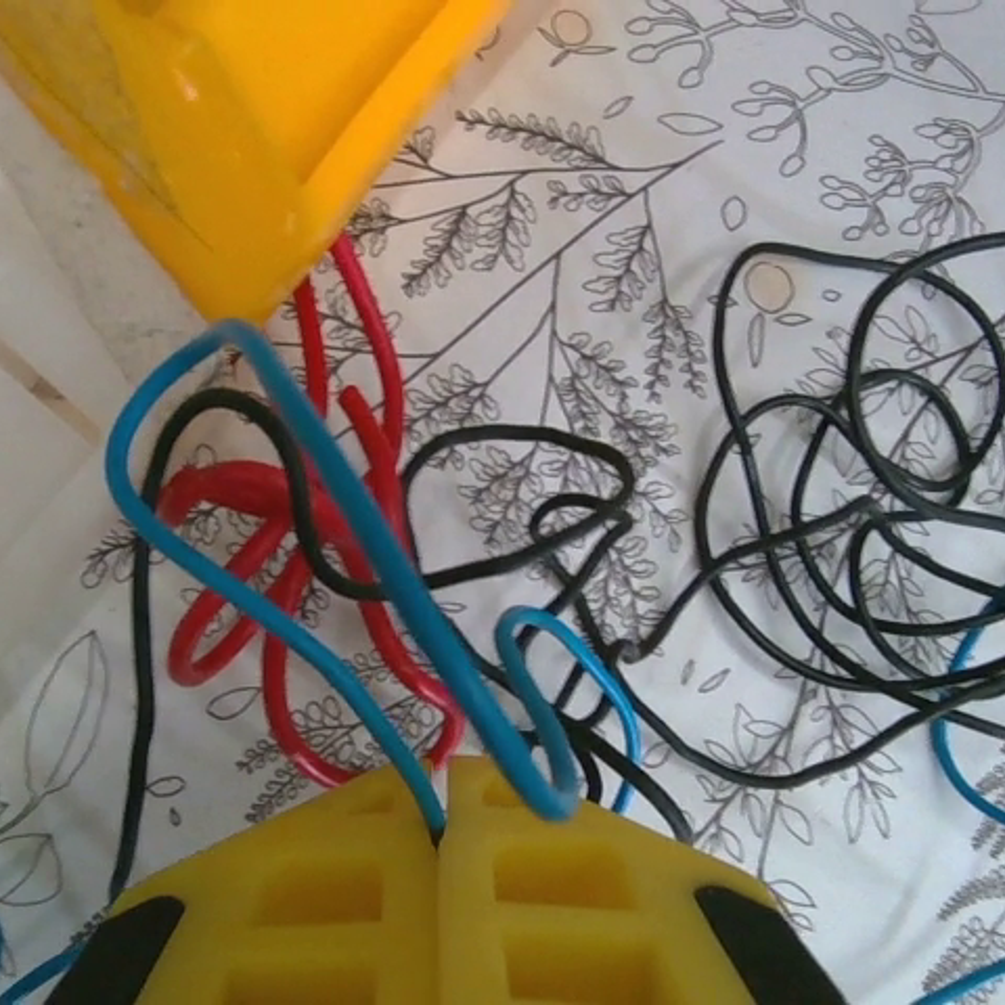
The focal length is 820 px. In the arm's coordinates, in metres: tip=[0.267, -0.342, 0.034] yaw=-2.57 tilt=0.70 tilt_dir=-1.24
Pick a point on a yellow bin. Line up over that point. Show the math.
Yellow bin: pixel (235, 124)
Where the gripper would land: (412, 785)
Error right in the image ~ -0.024 m
Error up in the image ~ 0.065 m
Image right, in the arm's axes = (cos(yaw), sin(yaw)) = (cos(-2.57), sin(-2.57)) = (-0.841, -0.541)
Image up, in the arm's axes = (-sin(yaw), cos(yaw)) = (0.541, -0.841)
Move = error right * image right + error up * image up = -0.024 * (-0.841, -0.541) + 0.065 * (0.541, -0.841) = (0.055, -0.042) m
Target = tip + move = (0.267, -0.342) + (0.055, -0.042) = (0.322, -0.384) m
Distance to move = sqrt(0.055**2 + (-0.042)**2) = 0.069 m
Lined up already (within 0.02 m)? 0.069 >= 0.02, so no
